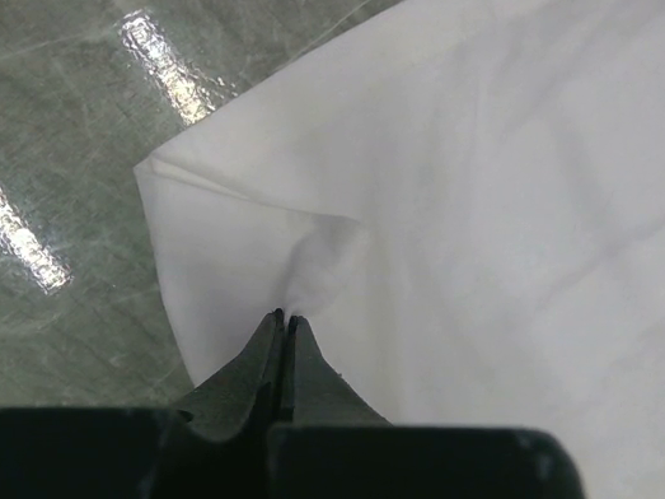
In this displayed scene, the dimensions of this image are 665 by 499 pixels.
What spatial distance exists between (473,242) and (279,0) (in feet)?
0.437

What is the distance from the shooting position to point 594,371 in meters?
0.269

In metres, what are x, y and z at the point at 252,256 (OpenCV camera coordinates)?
(-0.033, 0.003, 0.202)

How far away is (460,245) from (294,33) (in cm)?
11.7

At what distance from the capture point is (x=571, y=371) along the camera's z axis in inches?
10.38

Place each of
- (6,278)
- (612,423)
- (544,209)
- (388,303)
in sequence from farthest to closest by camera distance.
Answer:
(612,423)
(544,209)
(388,303)
(6,278)

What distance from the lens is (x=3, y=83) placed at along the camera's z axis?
0.169 m

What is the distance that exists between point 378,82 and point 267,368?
148 mm

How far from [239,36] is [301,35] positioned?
0.081 feet

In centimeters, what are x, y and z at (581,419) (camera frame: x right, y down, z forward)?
(13.5, 9.2, 27.1)

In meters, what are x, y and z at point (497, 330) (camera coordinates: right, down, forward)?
(0.081, 0.040, 0.246)

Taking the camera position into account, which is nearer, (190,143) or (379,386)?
(190,143)

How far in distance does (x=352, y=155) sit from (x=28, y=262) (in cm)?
13.3

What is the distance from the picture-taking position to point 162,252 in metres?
0.192

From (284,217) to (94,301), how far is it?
0.266 feet

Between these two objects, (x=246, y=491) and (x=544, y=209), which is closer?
(x=246, y=491)

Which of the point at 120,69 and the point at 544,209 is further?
the point at 544,209

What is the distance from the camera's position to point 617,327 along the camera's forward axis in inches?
10.61

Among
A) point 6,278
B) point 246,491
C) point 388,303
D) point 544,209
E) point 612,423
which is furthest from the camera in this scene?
point 612,423

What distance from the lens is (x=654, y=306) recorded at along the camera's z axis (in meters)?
0.276

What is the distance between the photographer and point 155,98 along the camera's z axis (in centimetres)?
18.5

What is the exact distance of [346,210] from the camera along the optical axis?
0.696 ft

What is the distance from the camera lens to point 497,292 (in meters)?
0.243
